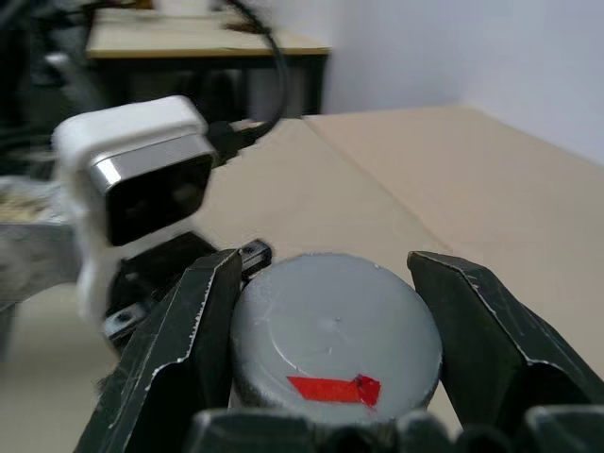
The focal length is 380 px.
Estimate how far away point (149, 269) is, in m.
0.149
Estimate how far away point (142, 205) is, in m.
0.125
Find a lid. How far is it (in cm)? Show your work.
Location: (331, 321)
Edges: (230, 338), (440, 338)
Size in the image = 440 - 230 = 210 px
Real size ≈ 4.4 cm
Distance from the camera = focal length * real size / size in the image = 380 * 4.4 / 210 = 8.0 cm
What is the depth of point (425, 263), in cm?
9.3
